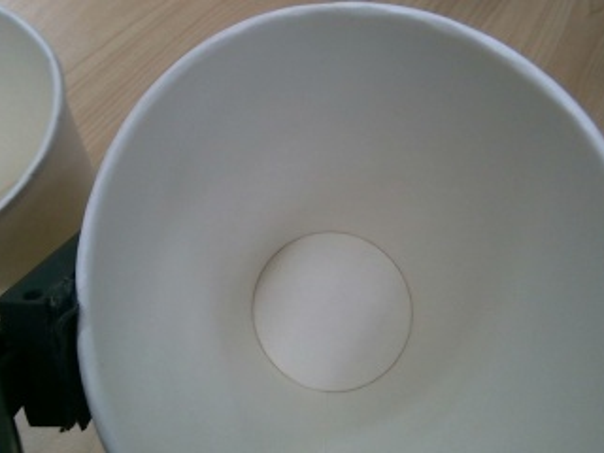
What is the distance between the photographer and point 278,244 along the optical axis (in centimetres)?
15.6

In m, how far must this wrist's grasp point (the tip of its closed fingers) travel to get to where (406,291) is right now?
0.053

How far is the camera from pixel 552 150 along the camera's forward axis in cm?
7.5

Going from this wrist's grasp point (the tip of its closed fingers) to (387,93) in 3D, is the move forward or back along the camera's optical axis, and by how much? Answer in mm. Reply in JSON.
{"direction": "back", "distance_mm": 24}

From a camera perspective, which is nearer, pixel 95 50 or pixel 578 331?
pixel 578 331

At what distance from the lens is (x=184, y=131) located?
0.265 feet

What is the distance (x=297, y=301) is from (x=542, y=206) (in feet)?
0.315

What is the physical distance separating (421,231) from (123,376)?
0.088 metres

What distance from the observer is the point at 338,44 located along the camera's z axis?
8.1 cm

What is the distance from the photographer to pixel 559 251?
3.13 inches

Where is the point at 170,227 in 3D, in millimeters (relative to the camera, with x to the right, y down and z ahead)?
(-29, 0, 88)

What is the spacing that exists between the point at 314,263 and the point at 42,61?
109 millimetres

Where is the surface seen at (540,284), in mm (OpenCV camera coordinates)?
(47, 11, 83)

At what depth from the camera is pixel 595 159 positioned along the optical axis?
69 mm

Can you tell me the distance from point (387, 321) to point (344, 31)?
10.5 centimetres

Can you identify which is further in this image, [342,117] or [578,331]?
[342,117]

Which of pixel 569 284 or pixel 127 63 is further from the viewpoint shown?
pixel 127 63

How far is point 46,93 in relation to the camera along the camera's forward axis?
119 mm

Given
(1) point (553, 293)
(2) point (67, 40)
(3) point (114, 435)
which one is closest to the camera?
(3) point (114, 435)

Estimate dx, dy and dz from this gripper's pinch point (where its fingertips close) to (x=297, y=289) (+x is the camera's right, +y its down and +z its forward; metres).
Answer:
(-0.005, 0.017, 0.045)

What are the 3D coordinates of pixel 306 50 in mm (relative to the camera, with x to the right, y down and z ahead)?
(1, -35, 82)

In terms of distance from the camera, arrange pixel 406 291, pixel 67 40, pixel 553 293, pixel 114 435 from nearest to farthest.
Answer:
pixel 114 435
pixel 553 293
pixel 406 291
pixel 67 40

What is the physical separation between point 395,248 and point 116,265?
0.097 meters

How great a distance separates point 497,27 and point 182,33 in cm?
18.6

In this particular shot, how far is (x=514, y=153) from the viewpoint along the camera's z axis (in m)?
0.082

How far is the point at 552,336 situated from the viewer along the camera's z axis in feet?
0.261

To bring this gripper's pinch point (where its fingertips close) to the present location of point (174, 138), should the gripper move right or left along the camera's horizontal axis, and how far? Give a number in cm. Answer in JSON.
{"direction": "left", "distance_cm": 2.8}
